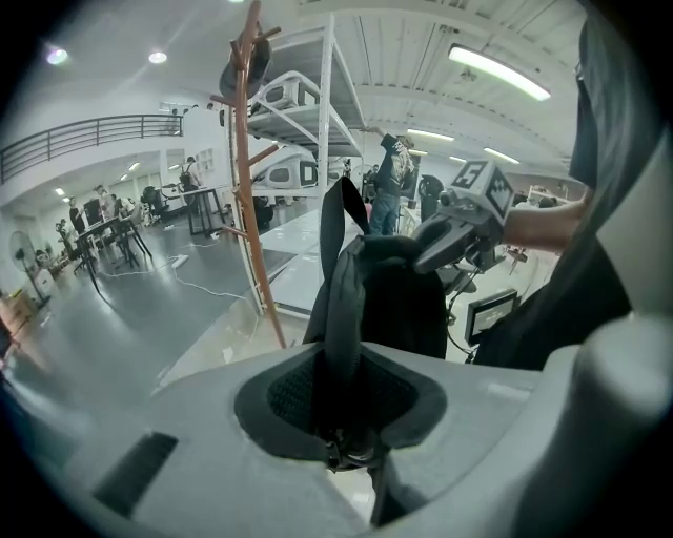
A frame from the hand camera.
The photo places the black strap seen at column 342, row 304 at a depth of 0.10 meters.
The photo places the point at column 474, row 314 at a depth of 0.29 meters.
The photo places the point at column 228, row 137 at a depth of 0.64 meters.
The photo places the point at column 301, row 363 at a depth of 0.08 meters.
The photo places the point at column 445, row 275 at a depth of 1.05 meters.
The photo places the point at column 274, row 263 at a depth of 1.59 meters.
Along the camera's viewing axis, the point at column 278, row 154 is 0.75 meters out.
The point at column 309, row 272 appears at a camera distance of 1.65 meters.
